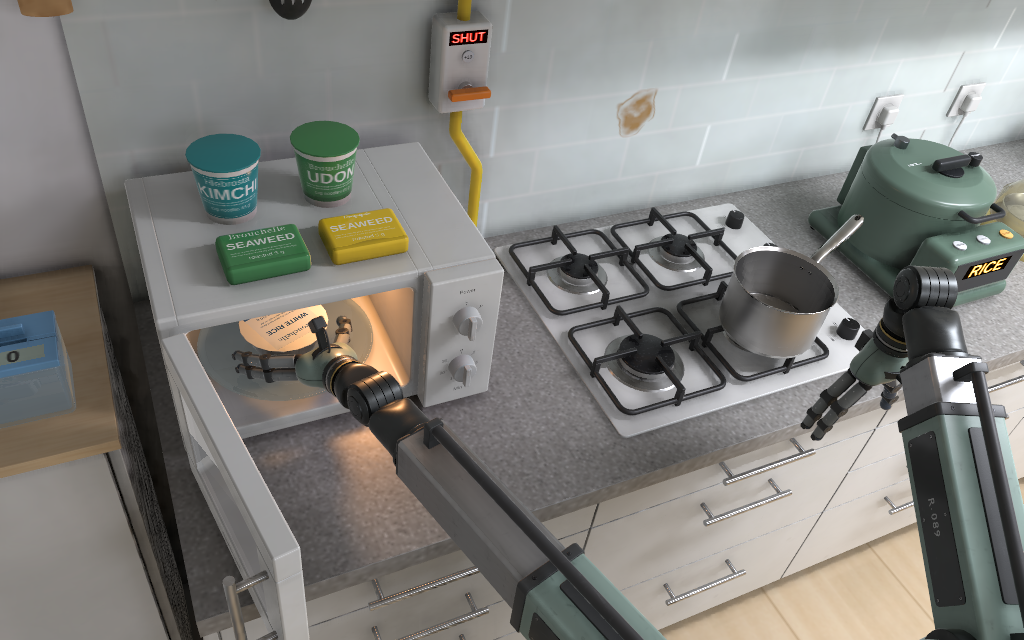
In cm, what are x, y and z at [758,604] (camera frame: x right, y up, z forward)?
(64.1, -74.0, 214.5)

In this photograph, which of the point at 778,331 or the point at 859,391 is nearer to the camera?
the point at 859,391

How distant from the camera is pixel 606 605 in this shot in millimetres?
834

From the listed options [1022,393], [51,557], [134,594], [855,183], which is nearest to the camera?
[51,557]

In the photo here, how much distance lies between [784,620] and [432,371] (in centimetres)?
138.9

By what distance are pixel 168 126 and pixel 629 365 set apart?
817 millimetres

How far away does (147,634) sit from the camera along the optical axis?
4.645 ft

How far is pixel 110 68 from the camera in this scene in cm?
114.4

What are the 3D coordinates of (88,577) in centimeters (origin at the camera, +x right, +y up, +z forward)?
(-64.4, -39.1, 125.3)

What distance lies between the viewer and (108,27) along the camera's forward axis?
110.9 centimetres

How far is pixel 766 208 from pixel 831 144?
0.818 feet

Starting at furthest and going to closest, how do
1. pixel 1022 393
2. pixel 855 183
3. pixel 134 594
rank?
1. pixel 1022 393
2. pixel 855 183
3. pixel 134 594

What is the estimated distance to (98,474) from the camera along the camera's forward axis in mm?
1123

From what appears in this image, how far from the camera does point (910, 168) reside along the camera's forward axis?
1.61 metres

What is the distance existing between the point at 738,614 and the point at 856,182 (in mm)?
1127

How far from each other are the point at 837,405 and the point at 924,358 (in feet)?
0.60

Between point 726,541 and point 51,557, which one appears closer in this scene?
point 51,557

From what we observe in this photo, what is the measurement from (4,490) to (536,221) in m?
1.03

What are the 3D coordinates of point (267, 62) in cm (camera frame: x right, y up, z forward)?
(-36.6, 38.5, 123.3)

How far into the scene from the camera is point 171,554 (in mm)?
1818

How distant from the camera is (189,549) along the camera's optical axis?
1.08 meters

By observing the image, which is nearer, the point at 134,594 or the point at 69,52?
the point at 69,52

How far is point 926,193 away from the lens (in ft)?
5.15
